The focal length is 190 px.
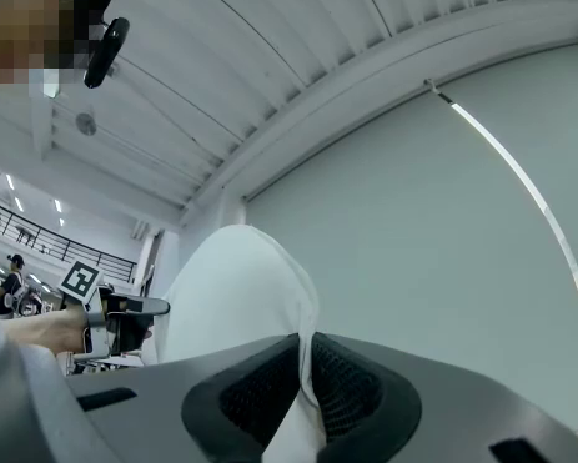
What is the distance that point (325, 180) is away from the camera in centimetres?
112.0

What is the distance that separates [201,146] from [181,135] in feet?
0.672

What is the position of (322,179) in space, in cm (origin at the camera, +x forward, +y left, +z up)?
(114.0, -20.6, 33.0)

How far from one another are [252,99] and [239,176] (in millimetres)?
637

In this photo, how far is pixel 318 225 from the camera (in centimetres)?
101.2

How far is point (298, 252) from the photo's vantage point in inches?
40.68

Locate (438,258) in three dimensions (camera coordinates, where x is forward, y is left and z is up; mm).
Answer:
(545, -535, -92)

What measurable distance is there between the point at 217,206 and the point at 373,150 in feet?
4.394

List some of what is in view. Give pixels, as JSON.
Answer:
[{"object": "white cloth", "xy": [293, 428]}]

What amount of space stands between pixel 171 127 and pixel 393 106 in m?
1.729

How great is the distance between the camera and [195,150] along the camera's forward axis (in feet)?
5.351

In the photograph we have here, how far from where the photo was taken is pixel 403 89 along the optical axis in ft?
2.975

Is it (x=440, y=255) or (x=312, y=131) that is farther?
(x=312, y=131)

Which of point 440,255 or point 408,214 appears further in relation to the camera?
point 408,214

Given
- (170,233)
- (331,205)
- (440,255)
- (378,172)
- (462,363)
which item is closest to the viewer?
(462,363)

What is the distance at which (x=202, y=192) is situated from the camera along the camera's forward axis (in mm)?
1855

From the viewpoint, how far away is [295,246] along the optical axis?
1.072 metres

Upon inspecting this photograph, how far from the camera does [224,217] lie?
5.004 feet
